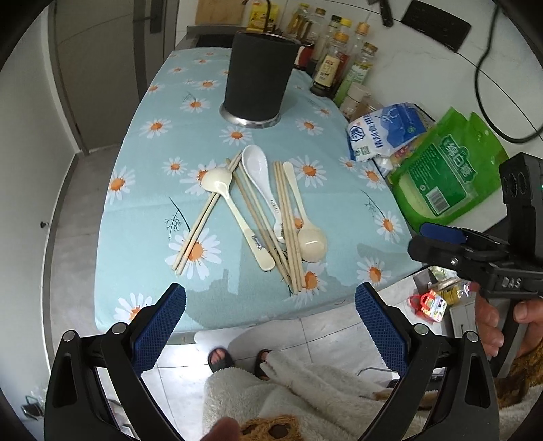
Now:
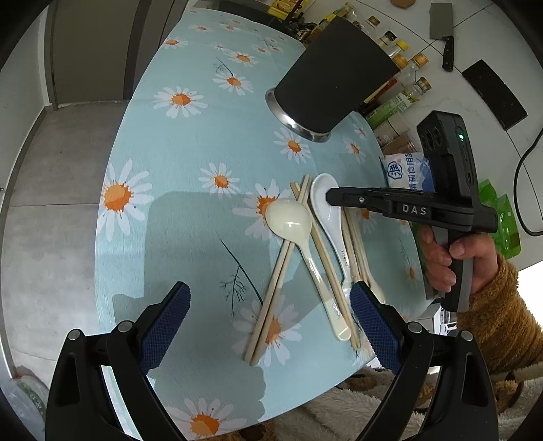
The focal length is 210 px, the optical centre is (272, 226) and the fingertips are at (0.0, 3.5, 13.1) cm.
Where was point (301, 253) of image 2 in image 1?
[225, 200]
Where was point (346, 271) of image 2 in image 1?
[276, 215]
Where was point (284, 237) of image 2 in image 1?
[211, 190]
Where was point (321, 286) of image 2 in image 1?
[242, 222]
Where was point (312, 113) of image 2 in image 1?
[252, 109]
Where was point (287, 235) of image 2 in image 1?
[213, 189]
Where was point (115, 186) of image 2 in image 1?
[116, 179]
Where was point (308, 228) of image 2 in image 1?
[228, 182]
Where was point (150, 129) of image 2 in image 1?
[137, 148]
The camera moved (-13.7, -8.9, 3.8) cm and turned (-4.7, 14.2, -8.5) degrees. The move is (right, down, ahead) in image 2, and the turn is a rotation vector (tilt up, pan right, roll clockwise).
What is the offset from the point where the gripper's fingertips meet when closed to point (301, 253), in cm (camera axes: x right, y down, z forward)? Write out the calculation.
Match in image 1: (225, 200)
Lens distortion: small
Without the rotation = (225, 200) rotated by (4.7, -14.2, 8.5) degrees = (171, 167)
Disparity in x = 171 - 301 = -130 px
Pixels from centre = 171 - 272 = -101 px
Depth = (focal length × move right - pixels from centre × move ahead) / disparity = (210 × (-13.7) - (-101) × 3.8) / (-130) = (-2877 - (-383.8)) / (-130) = -2493.2 / (-130) = 19.2 cm
Right of the camera = (x - centre x) × depth / focal length = (301 - 272) × 19.2 / 210 = 2.7 cm
Down from the camera = (y - centre y) × depth / focal length = (253 - 226) × 19.2 / 210 = 2.5 cm
From the fingertips = (right, down, depth) - fingertips = (2.7, 2.5, 19.2) - (0.0, 3.5, 13.1) = (2.7, -1.0, 6.1) cm
Between the fingers? no
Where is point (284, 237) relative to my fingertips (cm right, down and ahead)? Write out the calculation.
Match in image 1: (211, 190)
Lens distortion: small
Without the rotation = (211, 190) rotated by (4.7, -14.2, 8.5) degrees = (155, 153)
Disparity in x = 155 - 284 = -129 px
Pixels from centre = 155 - 272 = -117 px
Depth = (focal length × move right - pixels from centre × move ahead) / disparity = (210 × (-13.7) - (-117) × 3.8) / (-129) = (-2877 - (-444.6)) / (-129) = -2432.4 / (-129) = 18.9 cm
Right of the camera = (x - centre x) × depth / focal length = (284 - 272) × 18.9 / 210 = 1.1 cm
Down from the camera = (y - centre y) × depth / focal length = (237 - 226) × 18.9 / 210 = 1.0 cm
From the fingertips = (right, down, depth) - fingertips = (1.1, 1.0, 18.9) - (0.0, 3.5, 13.1) = (1.1, -2.5, 5.8) cm
Between the fingers? no
